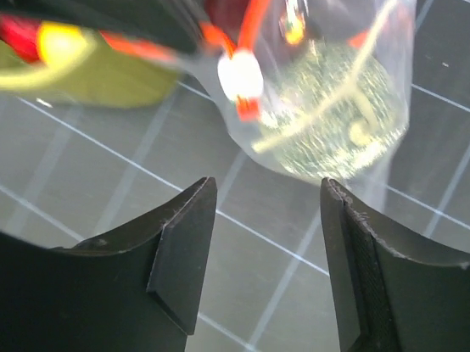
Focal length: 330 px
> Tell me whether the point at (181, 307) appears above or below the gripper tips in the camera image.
below
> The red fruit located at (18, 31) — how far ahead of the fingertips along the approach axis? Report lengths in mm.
about 218 millimetres
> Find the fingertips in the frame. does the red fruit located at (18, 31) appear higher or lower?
higher
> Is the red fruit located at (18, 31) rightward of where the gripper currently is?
nope
